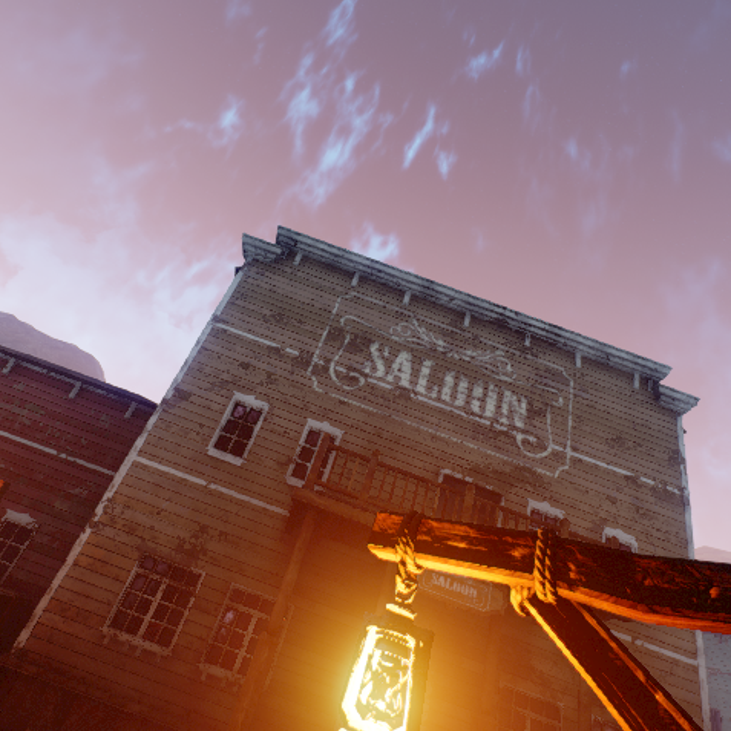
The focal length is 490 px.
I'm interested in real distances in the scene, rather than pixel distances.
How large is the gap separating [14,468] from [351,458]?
9304mm

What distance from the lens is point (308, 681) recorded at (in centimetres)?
1040

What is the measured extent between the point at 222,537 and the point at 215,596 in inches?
45.3

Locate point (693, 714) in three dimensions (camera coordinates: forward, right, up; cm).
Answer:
(1150, 715, -753)

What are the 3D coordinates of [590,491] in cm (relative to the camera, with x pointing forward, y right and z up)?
(1346, 601, -327)

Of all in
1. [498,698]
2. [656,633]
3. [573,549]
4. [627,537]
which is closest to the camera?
[573,549]

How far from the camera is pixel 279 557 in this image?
37.0ft

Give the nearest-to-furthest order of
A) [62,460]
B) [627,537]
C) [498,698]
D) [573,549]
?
[573,549], [498,698], [627,537], [62,460]

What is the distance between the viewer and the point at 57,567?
12.9 meters

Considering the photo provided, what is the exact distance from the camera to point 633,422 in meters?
14.7

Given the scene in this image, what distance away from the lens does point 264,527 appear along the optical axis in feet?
37.7

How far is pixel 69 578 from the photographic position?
10364 millimetres

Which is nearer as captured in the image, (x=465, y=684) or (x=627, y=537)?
(x=465, y=684)

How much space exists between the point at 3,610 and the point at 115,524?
329 centimetres

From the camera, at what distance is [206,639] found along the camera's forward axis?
34.0 feet

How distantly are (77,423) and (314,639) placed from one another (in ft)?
30.1

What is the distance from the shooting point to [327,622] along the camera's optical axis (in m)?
10.9

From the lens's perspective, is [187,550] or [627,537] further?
[627,537]

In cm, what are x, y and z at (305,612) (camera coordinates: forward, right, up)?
(1091, -126, -514)

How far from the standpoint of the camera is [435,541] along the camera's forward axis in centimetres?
178

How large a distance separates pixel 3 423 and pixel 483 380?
1377 centimetres

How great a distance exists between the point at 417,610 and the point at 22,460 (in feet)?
36.9

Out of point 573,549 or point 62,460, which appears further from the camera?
point 62,460
